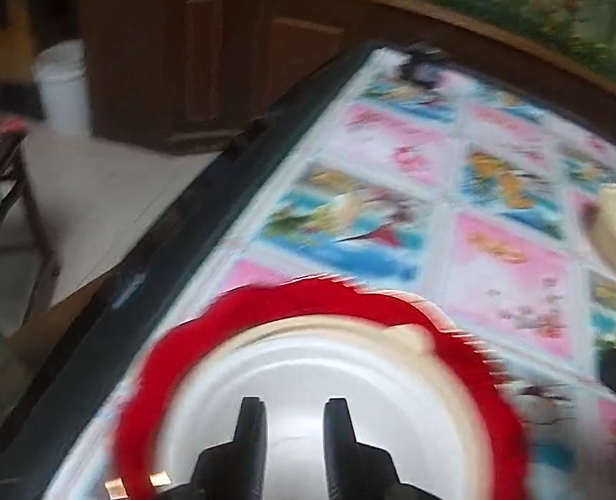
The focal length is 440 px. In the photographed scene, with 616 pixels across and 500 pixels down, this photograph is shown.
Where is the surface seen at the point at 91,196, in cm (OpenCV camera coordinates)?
(-76.5, -20.6, 143.7)

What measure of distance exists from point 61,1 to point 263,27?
1.008m

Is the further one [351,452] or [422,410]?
[422,410]

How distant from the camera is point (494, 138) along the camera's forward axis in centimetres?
53.3

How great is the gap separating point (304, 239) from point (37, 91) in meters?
1.952

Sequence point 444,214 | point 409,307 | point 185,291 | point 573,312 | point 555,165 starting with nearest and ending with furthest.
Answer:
point 409,307, point 185,291, point 573,312, point 444,214, point 555,165

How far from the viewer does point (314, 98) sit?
1.708 ft

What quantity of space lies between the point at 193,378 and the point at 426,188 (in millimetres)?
307

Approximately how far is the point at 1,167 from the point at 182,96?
845mm

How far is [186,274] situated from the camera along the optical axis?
0.298m

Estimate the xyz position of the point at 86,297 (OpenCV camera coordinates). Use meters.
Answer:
(-0.310, 0.061, 0.565)

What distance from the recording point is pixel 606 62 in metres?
1.104

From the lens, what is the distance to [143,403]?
0.597ft

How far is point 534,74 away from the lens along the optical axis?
116.8 cm

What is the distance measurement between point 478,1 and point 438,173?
109.3 cm

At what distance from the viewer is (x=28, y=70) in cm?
161.4

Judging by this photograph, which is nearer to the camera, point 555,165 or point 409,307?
point 409,307

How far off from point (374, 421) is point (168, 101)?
5.005 feet

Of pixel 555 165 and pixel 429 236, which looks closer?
pixel 429 236

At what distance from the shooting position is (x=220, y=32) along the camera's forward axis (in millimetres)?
1382

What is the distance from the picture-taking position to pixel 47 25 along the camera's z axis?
154.2cm

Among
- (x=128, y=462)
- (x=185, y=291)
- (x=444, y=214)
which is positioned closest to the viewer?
(x=128, y=462)

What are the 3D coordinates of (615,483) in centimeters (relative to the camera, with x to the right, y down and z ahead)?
(21.7, 15.3, 22.1)
